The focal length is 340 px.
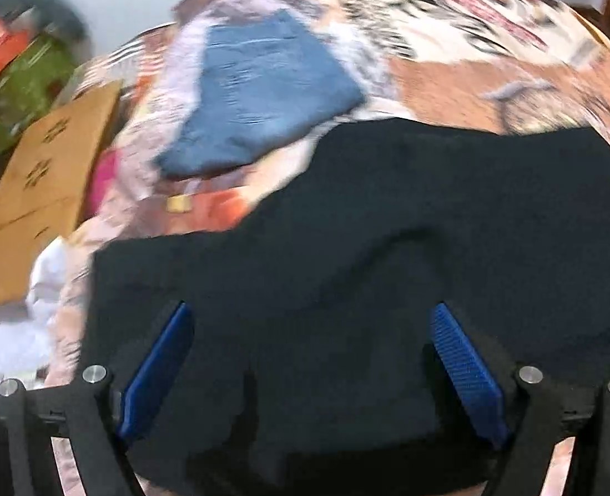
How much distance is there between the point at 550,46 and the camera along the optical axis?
1.144 feet

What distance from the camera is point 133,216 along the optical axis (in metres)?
0.338

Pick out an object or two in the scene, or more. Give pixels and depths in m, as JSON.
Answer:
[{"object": "pants", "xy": [422, 244], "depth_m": 0.186}]

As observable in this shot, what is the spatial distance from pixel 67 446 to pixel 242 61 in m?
0.523

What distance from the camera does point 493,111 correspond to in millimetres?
290

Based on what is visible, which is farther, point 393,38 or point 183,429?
point 393,38

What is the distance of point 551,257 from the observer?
0.536 feet

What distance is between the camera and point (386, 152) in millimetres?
236

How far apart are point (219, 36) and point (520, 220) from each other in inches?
20.51

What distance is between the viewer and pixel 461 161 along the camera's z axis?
8.42 inches

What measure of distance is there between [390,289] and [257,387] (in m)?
0.091

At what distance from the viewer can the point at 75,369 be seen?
0.227 metres

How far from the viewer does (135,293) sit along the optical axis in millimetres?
252

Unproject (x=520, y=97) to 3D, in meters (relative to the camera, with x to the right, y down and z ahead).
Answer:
(0.243, -0.163, 0.300)

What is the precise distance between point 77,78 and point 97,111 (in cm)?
40.6

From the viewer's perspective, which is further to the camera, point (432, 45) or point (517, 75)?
point (432, 45)

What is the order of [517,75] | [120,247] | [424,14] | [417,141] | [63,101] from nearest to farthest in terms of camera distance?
[417,141], [120,247], [517,75], [424,14], [63,101]

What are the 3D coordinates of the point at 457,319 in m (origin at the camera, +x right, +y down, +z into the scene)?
(0.048, 0.024, 0.100)
